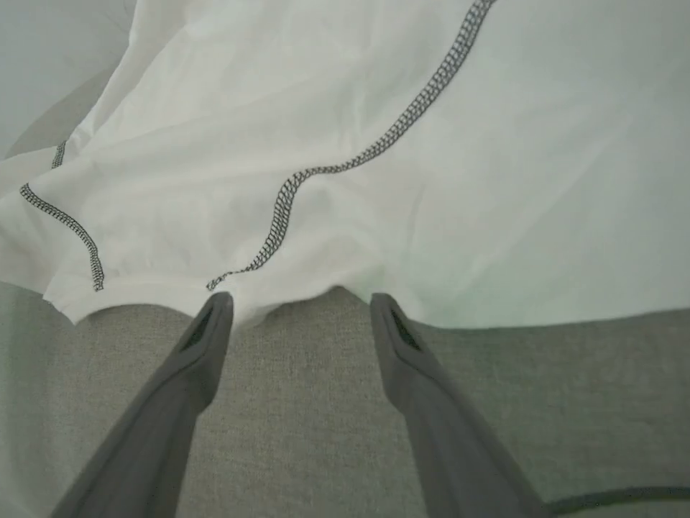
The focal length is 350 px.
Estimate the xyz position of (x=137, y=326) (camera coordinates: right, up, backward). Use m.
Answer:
(-0.126, -0.040, -0.201)

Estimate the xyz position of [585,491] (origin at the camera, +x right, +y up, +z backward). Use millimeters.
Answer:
(67, -65, -99)

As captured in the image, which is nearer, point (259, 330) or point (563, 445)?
point (563, 445)

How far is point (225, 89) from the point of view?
0.23 m

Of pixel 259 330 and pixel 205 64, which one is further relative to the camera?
pixel 205 64

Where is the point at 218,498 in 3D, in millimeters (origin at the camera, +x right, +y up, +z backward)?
(-56, -107, -144)

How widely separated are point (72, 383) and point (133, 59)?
25.7 cm

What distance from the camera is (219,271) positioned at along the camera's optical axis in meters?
0.18

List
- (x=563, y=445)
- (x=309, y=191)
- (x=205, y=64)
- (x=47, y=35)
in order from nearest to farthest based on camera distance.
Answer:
1. (x=563, y=445)
2. (x=309, y=191)
3. (x=205, y=64)
4. (x=47, y=35)

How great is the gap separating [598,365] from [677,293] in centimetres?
2.9

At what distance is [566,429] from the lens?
105 mm

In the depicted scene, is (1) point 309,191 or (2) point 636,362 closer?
(2) point 636,362

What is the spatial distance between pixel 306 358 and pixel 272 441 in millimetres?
38

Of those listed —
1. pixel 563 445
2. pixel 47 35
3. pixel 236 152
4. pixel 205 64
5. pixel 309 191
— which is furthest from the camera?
pixel 47 35

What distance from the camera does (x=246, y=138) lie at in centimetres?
18.7

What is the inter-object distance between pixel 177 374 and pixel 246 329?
9.3cm

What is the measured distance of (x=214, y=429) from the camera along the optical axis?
0.504 ft

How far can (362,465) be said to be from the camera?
125 mm

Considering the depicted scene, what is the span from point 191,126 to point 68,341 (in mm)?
175

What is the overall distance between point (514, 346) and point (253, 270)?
0.11 metres

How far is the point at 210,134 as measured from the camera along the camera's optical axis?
19.6cm

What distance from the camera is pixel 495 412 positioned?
0.370 ft

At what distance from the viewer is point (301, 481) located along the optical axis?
0.13m
